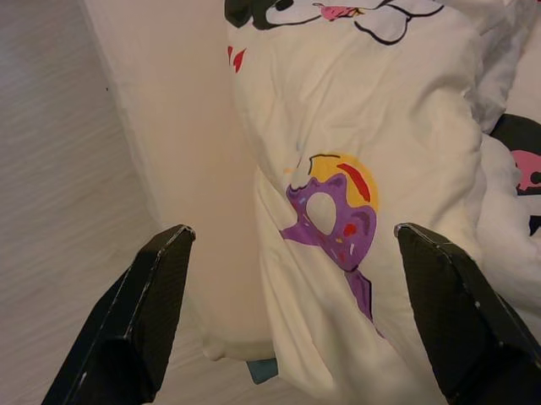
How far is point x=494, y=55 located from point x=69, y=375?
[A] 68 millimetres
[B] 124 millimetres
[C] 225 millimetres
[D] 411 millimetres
D
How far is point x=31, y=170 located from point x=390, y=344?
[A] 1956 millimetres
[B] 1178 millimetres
B
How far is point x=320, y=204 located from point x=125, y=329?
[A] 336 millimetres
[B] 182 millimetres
B
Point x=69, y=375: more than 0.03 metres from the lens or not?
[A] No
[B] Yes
B
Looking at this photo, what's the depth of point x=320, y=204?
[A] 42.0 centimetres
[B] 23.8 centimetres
B
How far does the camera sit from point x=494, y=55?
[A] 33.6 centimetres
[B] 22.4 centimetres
A
